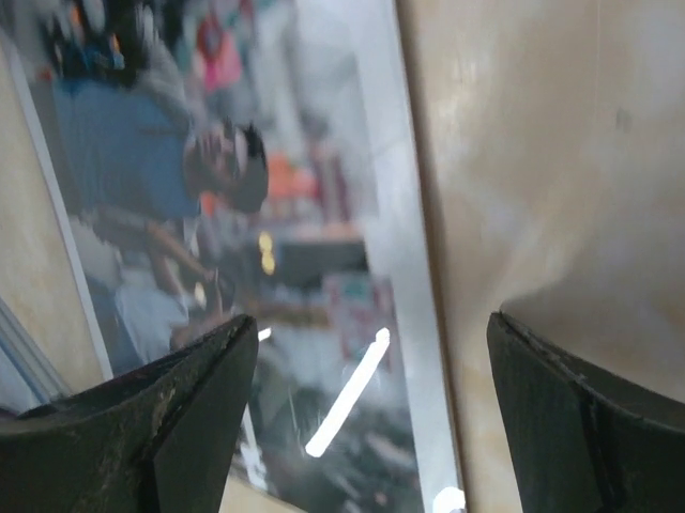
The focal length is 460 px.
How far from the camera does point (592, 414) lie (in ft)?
0.246

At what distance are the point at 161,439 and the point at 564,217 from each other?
0.110m

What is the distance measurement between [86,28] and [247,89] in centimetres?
13.3

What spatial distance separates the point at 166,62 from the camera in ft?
0.717

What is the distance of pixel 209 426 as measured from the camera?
0.356 ft

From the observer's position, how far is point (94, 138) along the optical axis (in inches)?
11.14

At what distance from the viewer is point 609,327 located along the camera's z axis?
4.82 inches

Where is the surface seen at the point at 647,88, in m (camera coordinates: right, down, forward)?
(0.073, -0.040, 0.104)

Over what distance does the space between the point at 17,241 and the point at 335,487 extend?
0.368m

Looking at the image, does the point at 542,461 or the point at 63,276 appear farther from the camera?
the point at 63,276

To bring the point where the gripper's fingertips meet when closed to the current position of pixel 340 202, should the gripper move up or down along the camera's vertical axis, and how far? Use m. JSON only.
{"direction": "up", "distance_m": 0.041}

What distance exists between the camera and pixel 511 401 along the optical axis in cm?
12.2

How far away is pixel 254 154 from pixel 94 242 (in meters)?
0.179

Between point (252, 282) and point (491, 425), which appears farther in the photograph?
point (252, 282)

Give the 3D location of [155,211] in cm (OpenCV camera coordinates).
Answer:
(-9.9, -2.4, 25.8)

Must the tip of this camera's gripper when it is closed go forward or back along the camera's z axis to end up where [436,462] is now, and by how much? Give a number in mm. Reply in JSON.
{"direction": "forward", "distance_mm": 25}

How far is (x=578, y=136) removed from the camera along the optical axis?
0.381 feet

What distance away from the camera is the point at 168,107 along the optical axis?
22.6 centimetres

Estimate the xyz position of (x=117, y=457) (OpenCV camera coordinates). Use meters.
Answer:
(-0.034, 0.031, 0.073)

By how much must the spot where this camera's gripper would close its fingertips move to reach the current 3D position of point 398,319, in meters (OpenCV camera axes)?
(0.011, 0.001, 0.020)

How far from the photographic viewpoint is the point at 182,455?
0.095m

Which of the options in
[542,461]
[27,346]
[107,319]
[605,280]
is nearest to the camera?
[542,461]

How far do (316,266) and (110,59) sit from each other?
16.4 centimetres

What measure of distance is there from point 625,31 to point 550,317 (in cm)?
7.8

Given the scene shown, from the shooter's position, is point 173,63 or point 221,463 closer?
point 221,463

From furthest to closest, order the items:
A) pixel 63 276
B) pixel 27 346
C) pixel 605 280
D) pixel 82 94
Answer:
pixel 27 346 → pixel 63 276 → pixel 82 94 → pixel 605 280

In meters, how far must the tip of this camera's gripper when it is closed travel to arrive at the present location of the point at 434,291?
0.025
